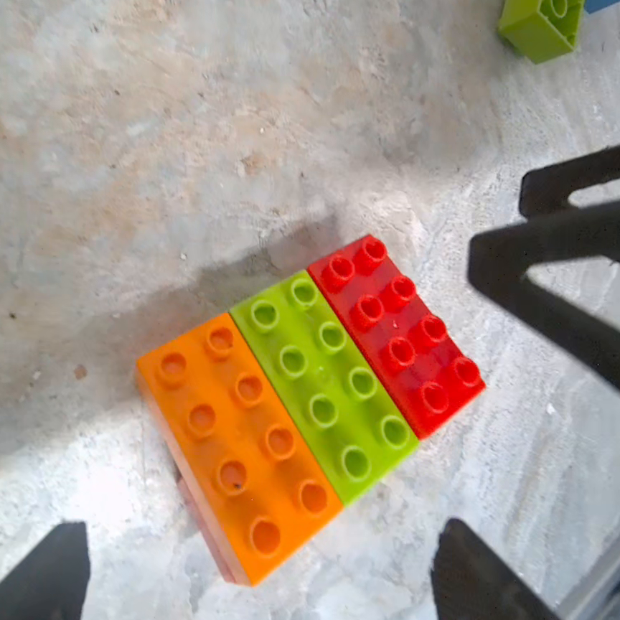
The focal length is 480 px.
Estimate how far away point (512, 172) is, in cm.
23.4
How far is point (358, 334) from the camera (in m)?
0.154
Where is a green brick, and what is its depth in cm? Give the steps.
Location: (344, 414)
Endpoints: (286, 408), (364, 360)
Apparent size = sqrt((364 - 286)**2 + (408 - 360)**2) = 92 px
Physical size ~ 2.8 cm
Distance from the camera = focal length * physical size / apparent size = 480 * 2.8 / 92 = 14.6 cm
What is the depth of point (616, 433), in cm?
28.0
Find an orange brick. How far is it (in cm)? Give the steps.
Location: (268, 501)
Endpoints: (181, 479), (292, 421)
Apparent size = sqrt((292 - 181)**2 + (479 - 421)**2) = 125 px
Physical size ~ 3.3 cm
Distance from the camera = focal length * physical size / apparent size = 480 * 3.3 / 125 = 12.7 cm
